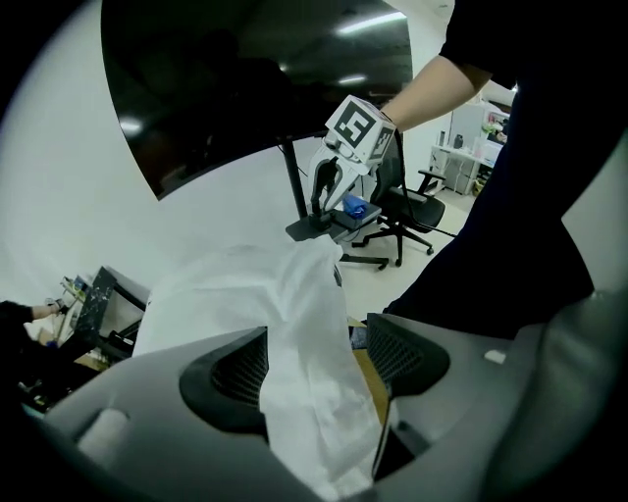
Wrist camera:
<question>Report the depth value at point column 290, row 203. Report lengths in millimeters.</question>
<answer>Approx. 990mm.</answer>
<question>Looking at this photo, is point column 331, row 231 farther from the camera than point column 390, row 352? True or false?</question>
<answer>True.</answer>
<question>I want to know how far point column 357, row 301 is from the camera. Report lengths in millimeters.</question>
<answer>Approx. 1011mm.</answer>
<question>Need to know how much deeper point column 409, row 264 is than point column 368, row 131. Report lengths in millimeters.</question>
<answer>Approx. 1011mm.</answer>
